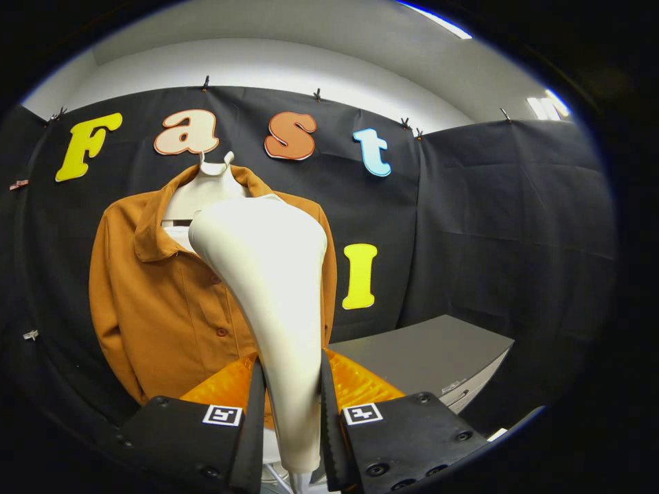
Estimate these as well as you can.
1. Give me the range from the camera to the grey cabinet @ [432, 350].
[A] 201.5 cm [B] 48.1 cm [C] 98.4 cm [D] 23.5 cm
B
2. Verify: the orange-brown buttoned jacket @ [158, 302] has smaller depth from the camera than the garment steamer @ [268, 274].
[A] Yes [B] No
B
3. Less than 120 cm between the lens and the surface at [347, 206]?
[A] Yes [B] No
A
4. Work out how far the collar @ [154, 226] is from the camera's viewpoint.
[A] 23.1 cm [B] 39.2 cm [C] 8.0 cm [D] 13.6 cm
A
